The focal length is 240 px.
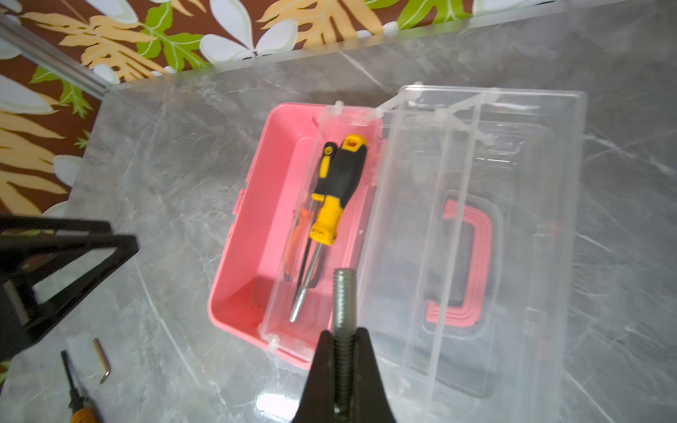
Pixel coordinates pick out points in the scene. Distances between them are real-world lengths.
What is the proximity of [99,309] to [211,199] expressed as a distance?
281 millimetres

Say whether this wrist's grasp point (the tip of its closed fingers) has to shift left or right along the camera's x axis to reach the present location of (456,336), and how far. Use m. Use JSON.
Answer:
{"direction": "right", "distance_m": 0.129}

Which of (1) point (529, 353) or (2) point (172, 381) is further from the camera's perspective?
(2) point (172, 381)

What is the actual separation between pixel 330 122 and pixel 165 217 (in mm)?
363

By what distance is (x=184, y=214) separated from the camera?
16.53 inches

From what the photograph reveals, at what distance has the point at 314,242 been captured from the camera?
243 millimetres

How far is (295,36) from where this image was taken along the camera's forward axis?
1.429 ft

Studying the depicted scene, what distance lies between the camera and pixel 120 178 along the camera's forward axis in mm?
498

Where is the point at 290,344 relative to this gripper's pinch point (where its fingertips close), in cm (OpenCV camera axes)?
(-4.3, 6.6, 12.8)

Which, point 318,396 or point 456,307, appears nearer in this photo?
point 318,396

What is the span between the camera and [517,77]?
0.304 m

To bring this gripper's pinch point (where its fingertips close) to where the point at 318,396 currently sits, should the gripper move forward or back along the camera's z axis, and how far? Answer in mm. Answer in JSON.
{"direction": "back", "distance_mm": 30}

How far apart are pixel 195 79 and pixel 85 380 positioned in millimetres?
551

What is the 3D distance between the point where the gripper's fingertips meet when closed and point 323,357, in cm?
1.7

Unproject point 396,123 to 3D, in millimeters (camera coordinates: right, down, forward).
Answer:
(50, -70, 204)

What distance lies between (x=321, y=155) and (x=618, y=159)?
1.039ft

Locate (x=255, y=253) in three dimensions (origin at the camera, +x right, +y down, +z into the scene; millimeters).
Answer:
(-114, 57, 332)

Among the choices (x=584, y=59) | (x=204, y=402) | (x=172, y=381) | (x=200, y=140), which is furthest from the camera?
(x=200, y=140)

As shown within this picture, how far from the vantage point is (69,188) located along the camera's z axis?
58.7 cm

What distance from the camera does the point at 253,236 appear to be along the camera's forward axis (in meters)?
0.323

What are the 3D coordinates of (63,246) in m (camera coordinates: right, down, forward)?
(-0.182, 0.023, 0.158)

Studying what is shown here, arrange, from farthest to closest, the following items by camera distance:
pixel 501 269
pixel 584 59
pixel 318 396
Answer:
pixel 584 59 > pixel 501 269 > pixel 318 396

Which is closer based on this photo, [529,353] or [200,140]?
[529,353]

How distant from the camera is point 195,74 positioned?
19.95 inches

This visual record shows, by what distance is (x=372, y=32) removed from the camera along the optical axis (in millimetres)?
409

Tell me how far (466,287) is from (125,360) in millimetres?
524

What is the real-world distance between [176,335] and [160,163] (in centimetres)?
30.4
